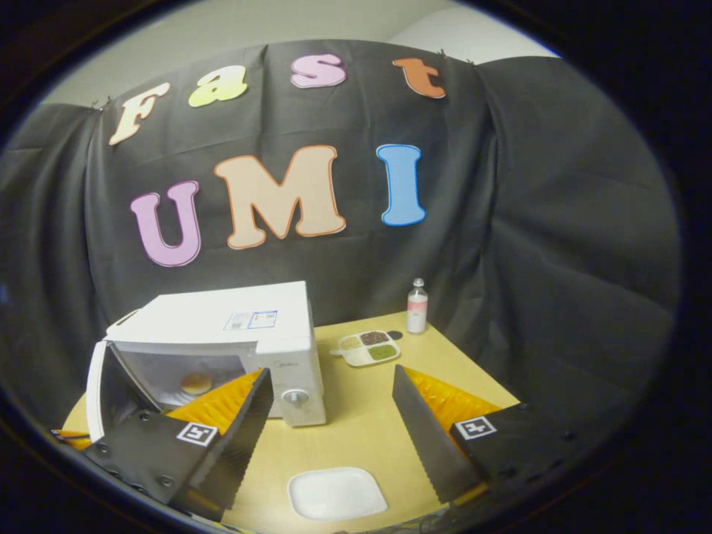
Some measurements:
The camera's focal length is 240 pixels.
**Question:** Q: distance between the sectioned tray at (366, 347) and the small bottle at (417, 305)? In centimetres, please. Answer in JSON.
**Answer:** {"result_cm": 20}

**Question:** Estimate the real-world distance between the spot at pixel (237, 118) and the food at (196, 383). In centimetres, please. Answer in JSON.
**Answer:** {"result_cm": 86}

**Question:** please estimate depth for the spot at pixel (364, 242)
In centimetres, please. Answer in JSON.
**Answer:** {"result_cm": 74}

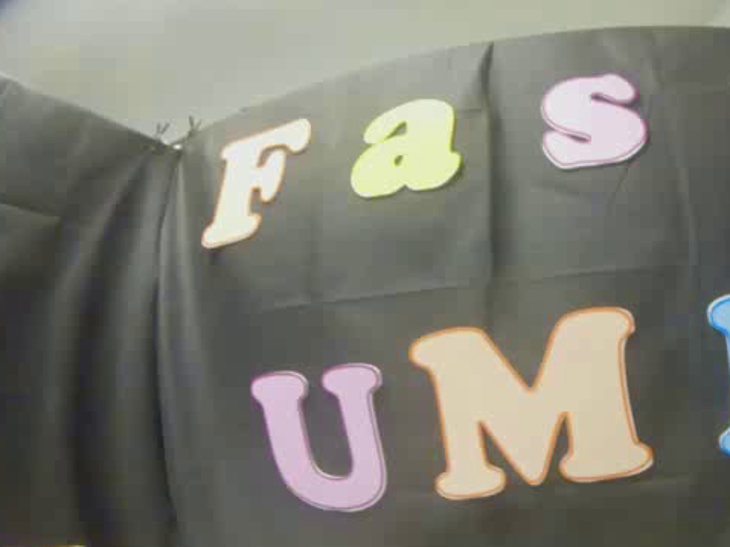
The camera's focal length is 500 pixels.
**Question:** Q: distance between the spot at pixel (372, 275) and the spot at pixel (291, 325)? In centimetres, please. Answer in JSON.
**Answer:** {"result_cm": 19}

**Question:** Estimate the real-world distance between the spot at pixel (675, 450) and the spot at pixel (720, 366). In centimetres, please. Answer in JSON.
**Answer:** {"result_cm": 17}

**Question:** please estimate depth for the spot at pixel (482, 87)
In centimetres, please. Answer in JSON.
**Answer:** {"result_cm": 90}

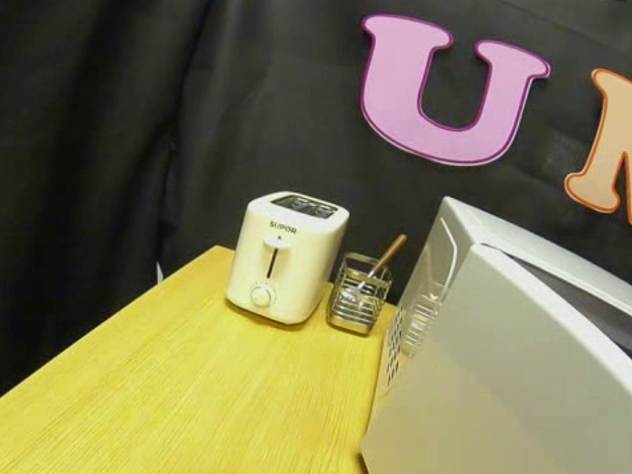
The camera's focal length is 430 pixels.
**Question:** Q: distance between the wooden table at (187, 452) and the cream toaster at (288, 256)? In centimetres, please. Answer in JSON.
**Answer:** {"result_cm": 31}

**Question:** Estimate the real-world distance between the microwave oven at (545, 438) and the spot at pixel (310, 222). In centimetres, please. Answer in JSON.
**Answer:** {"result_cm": 41}

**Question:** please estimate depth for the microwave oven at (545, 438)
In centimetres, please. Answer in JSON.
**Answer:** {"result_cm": 18}

